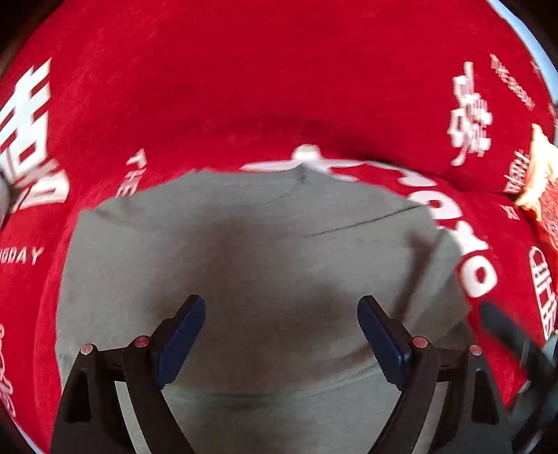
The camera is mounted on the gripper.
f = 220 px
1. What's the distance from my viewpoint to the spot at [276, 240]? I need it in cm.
The depth is 19.5 cm.
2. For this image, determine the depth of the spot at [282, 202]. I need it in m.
The camera is 0.224 m from the spot at [282, 202].
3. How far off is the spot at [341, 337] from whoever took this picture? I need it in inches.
5.9 in.
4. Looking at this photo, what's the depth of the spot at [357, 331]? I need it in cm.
Roughly 15.3 cm from the viewpoint.
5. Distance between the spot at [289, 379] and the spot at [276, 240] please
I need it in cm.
Best guess: 11.9 cm.
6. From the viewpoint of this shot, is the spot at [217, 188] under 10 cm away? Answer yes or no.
no
